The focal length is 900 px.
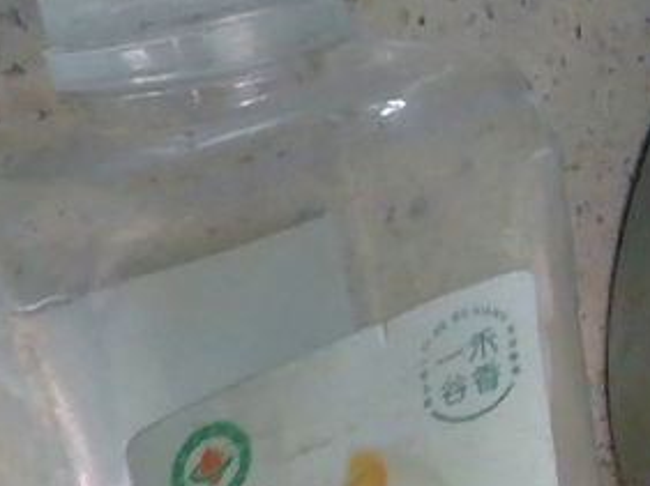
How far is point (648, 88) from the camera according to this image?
0.684 ft

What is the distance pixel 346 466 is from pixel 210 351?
2.6 cm

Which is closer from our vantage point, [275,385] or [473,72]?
[275,385]

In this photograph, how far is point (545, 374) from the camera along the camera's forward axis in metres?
0.134

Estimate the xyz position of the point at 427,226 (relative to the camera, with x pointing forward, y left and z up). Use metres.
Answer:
(0.121, -0.013, 0.002)

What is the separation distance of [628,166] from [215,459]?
5.36 inches

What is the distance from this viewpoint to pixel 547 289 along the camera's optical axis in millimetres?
131

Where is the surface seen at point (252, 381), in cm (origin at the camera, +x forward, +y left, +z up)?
(11.1, 0.9, -1.7)

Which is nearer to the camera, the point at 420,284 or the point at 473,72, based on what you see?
the point at 420,284

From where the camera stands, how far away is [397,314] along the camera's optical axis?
0.120 meters

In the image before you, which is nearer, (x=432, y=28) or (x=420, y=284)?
(x=420, y=284)

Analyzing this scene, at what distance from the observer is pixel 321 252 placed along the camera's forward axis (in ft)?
0.379

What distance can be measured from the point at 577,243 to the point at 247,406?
0.118 m

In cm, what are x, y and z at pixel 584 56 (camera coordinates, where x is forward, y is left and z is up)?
(19.6, -5.4, 4.0)

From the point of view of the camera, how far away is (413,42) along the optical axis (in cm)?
17.2

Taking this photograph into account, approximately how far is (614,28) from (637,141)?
0.089 feet

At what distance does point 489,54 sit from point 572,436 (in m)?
0.078

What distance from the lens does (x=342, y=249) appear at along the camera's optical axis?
117 millimetres

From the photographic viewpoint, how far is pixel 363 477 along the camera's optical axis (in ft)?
0.402

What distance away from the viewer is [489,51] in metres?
0.183
